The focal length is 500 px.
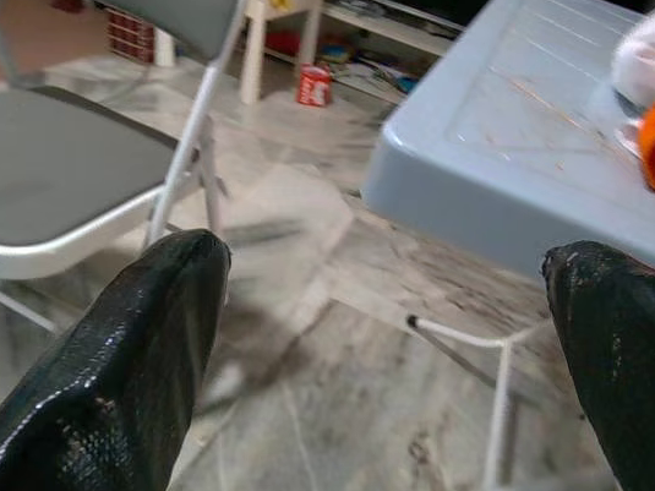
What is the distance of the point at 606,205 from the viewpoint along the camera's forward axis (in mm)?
240

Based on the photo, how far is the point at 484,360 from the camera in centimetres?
112.4

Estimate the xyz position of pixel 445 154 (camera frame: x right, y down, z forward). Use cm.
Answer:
(5.8, -4.4, 24.0)

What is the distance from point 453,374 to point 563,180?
2.958 ft

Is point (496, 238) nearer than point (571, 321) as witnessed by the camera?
No

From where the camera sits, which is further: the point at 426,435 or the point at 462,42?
the point at 426,435

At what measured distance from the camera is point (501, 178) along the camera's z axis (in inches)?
9.25

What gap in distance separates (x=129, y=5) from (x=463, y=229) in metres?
0.686

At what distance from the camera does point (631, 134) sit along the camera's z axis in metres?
0.310

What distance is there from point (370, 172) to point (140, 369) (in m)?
0.210

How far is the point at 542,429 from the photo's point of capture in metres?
1.024

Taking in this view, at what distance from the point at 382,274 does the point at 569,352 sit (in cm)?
118.7

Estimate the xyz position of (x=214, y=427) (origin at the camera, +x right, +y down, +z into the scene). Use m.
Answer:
(-0.202, 0.329, 0.903)

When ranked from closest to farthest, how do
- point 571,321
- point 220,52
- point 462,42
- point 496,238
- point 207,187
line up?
point 571,321
point 496,238
point 462,42
point 220,52
point 207,187

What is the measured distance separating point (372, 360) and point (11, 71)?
2.892 ft

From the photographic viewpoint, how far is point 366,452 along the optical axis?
917mm

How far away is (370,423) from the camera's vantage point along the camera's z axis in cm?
96.0

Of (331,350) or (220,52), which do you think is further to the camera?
(331,350)

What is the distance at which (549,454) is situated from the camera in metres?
0.982

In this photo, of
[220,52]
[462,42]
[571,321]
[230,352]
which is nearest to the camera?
[571,321]

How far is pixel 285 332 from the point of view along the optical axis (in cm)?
108.3

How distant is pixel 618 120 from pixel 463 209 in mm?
185

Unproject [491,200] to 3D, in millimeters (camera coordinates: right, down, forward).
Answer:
(78, -21, 233)
